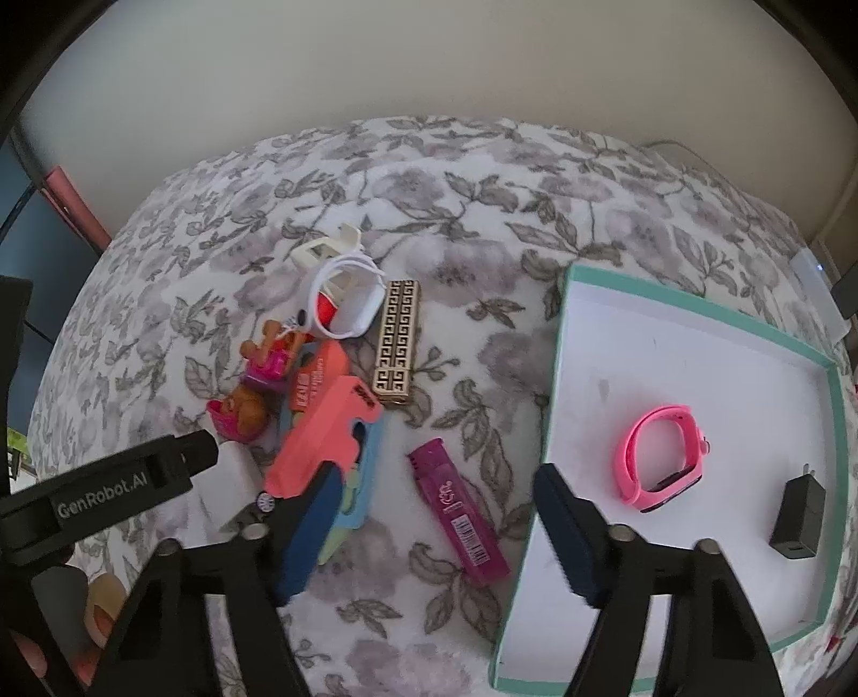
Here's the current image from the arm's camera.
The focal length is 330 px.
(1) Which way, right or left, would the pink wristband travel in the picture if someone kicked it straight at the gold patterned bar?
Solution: Left.
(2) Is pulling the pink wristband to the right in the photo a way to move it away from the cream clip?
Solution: Yes.
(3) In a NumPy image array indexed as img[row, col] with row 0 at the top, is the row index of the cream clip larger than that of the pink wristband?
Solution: No.
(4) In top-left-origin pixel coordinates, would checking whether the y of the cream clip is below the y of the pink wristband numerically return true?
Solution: Yes.
